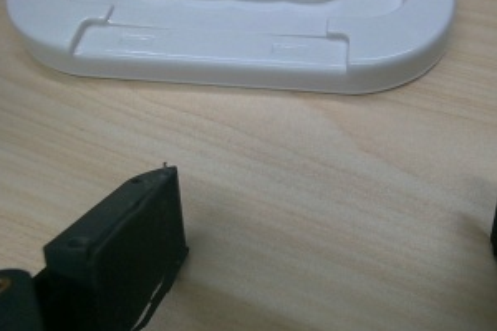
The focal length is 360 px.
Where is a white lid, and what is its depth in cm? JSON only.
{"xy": [332, 27], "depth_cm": 12.2}
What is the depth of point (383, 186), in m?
0.108
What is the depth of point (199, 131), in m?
0.118
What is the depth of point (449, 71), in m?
0.129
